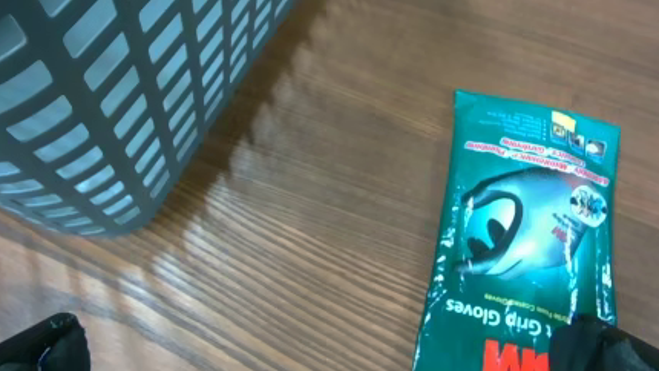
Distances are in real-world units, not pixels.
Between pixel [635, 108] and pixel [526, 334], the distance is 24.7 cm.
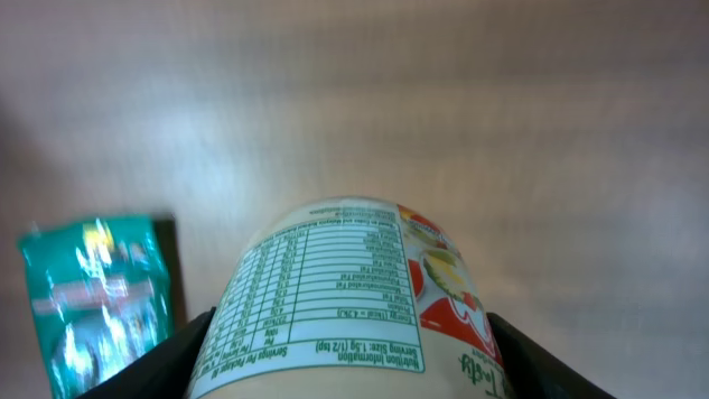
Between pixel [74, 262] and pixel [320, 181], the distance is 20.6 cm.
